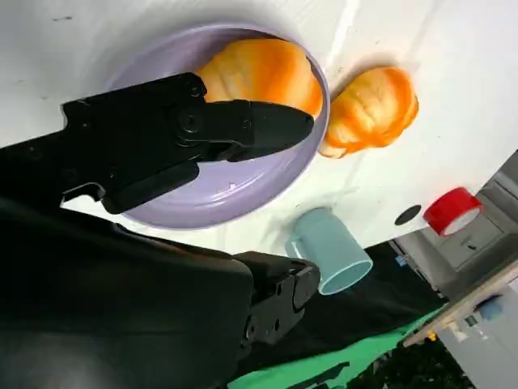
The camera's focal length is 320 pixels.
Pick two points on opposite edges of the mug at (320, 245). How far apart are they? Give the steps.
Real size ≈ 11.8 cm
Edges: (298, 217), (351, 285)
Size in the image = sqrt((351 - 298)^2 + (285 - 217)^2) = 86 px
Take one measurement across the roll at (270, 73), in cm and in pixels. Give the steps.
Real size ≈ 7.7 cm
Edges: (205, 64), (318, 81)
Size in the image = sqrt((318 - 205)^2 + (81 - 64)^2) = 114 px
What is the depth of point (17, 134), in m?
0.199
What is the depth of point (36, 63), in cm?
17.7
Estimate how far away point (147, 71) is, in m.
0.195
